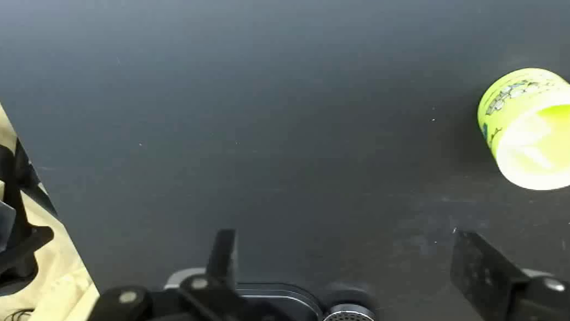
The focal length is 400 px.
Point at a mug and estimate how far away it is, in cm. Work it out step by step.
Location: (541, 131)
Opposite edges: (548, 70), (548, 190)
Span in the image = 190 − 70 = 120 px
Physical span ≈ 11.5 cm
Depth = focal length × physical span / span in the image = 400 × 11.5 / 120 = 38.3 cm
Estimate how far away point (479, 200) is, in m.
0.493
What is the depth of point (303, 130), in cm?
48.9
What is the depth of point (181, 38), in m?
0.455
